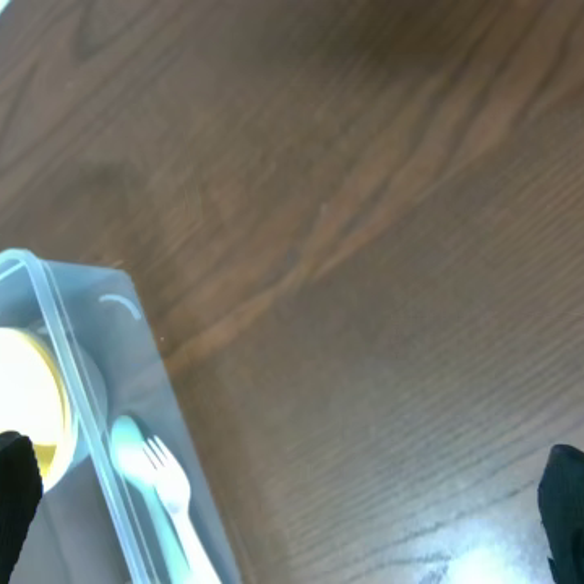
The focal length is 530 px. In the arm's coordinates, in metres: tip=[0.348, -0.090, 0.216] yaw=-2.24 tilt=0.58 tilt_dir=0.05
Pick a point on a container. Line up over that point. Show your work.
Container: pixel (101, 534)
Going straight down, the gripper lands at: (441, 351)
Error right in the image ≈ -0.252 m
Error up in the image ≈ -0.156 m
Image right, in the arm's axes = (cos(yaw), sin(yaw)) = (cos(-2.24), sin(-2.24)) = (-0.620, -0.784)
Image up, in the arm's axes = (-sin(yaw), cos(yaw)) = (0.784, -0.620)
Move = error right * image right + error up * image up = -0.252 * (-0.620, -0.784) + (-0.156) * (0.784, -0.620) = (0.034, 0.294) m
Goal = tip + move = (0.348, -0.090) + (0.034, 0.294) = (0.382, 0.204) m
Length of the move = sqrt(0.034^2 + 0.294^2) = 0.296 m
Lined up before moving (within 0.02 m)? 0.296 >= 0.02, so no
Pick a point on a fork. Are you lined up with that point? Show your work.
Fork: pixel (169, 476)
Going straight down, the gripper lands at: (441, 351)
Error right in the image ≈ -0.186 m
Error up in the image ≈ -0.100 m
Image right, in the arm's axes = (cos(yaw), sin(yaw)) = (cos(-2.24), sin(-2.24)) = (-0.620, -0.784)
Image up, in the arm's axes = (-sin(yaw), cos(yaw)) = (0.784, -0.620)
Move = error right * image right + error up * image up = -0.186 * (-0.620, -0.784) + (-0.100) * (0.784, -0.620) = (0.037, 0.208) m
Goal = tip + move = (0.348, -0.090) + (0.037, 0.208) = (0.385, 0.118) m
Length of the move = sqrt(0.037^2 + 0.208^2) = 0.211 m
Lined up (within 0.02 m)? 0.211 >= 0.02, so no
